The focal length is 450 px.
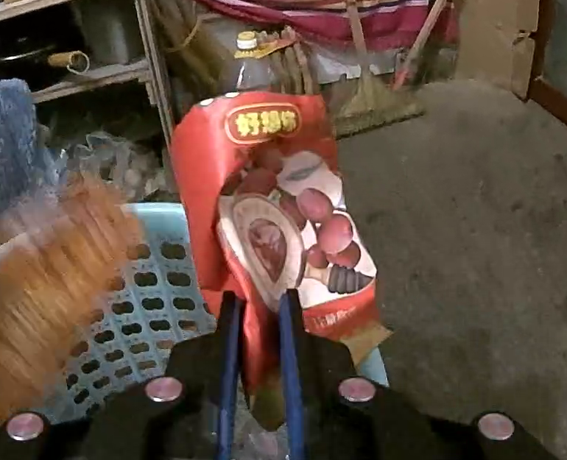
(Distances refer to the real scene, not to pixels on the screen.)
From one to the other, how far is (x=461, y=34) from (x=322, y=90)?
56.2cm

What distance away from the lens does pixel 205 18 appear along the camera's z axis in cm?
111.9

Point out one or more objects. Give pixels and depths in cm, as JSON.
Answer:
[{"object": "red wrapper", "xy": [278, 202], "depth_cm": 13.8}]

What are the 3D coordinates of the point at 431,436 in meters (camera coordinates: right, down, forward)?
(0.025, 0.035, 0.068)

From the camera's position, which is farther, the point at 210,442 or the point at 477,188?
the point at 477,188

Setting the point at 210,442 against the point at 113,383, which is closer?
the point at 210,442

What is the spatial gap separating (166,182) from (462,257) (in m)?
0.706

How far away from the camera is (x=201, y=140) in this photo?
0.433 ft

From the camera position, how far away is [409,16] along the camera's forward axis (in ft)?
4.241

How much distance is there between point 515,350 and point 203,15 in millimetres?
1100

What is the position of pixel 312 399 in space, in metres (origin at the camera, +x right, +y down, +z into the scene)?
(0.006, 0.032, 0.081)

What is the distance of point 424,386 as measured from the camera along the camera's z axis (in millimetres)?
710

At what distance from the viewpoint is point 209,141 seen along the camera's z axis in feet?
0.425

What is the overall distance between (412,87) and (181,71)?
773 millimetres

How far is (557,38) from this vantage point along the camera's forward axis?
3.780 feet

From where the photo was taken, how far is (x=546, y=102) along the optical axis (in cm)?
128.9

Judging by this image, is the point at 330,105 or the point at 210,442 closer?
the point at 210,442

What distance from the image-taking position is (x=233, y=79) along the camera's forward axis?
1072 mm
